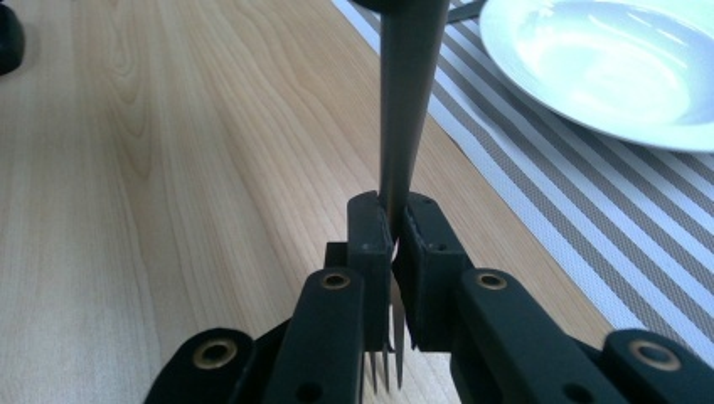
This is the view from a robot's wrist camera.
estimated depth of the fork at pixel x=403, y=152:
76 mm
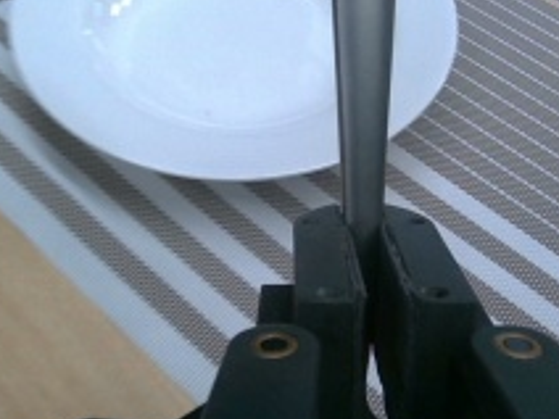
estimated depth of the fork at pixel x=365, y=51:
80 mm
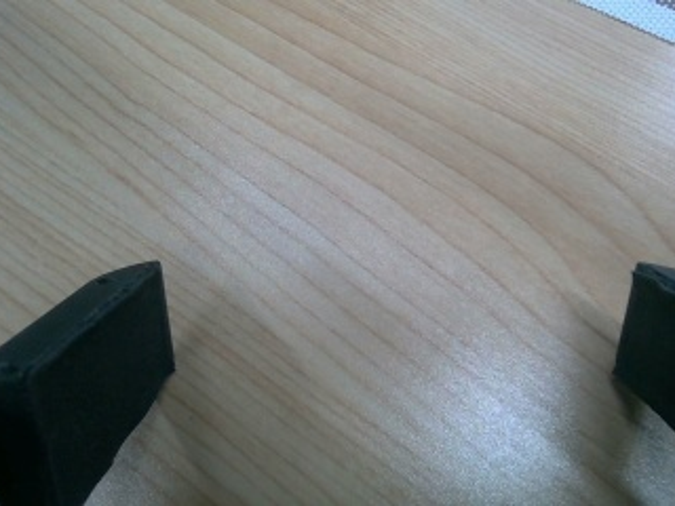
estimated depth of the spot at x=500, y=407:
95 mm
